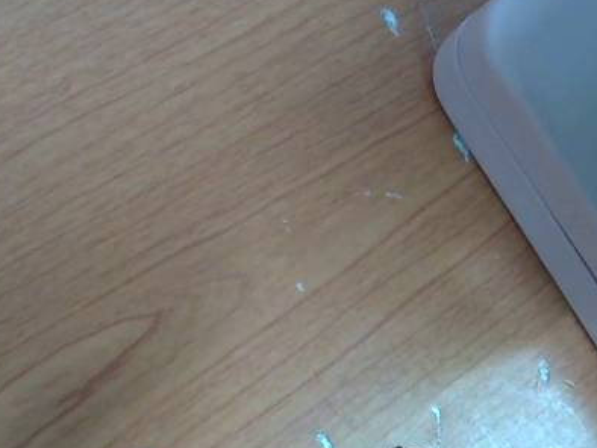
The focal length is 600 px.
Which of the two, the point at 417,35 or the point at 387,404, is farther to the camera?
the point at 417,35

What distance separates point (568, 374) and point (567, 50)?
8.9cm

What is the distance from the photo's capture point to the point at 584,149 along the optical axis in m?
0.147

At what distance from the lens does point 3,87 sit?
143mm

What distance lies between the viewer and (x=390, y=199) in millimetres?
165

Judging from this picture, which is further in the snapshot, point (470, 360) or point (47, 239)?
point (470, 360)

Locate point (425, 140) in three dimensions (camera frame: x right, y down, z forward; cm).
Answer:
(3.5, -2.3, 17.0)

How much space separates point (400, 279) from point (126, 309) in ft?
0.238

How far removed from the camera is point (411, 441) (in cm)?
15.5

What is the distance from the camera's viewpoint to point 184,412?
0.463 feet

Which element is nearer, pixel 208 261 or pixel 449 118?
pixel 208 261

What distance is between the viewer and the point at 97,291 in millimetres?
140

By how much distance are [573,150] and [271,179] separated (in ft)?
0.241

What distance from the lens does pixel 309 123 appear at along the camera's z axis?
0.532 feet

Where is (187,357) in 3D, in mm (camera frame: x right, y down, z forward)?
(-28, 33, 143)

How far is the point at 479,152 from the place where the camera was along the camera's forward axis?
167 millimetres

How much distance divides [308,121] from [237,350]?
63 millimetres

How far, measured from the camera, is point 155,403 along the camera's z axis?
140mm

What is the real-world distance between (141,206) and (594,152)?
111mm

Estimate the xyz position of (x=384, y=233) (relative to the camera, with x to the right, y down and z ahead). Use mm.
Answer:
(23, 3, 163)
